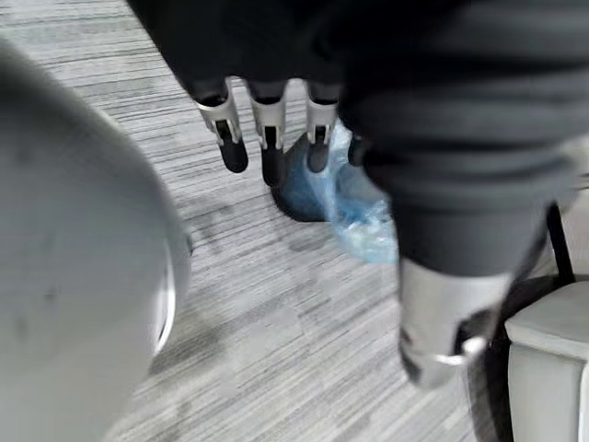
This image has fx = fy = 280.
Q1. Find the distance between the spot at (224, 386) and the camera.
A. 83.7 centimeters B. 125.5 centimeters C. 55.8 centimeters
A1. C

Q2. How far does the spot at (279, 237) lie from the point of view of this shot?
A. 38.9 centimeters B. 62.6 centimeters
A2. B

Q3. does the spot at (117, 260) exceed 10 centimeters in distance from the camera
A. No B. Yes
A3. B

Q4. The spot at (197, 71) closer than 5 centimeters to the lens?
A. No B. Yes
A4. A

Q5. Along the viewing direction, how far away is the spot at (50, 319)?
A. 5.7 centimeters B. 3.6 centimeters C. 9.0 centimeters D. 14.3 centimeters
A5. D

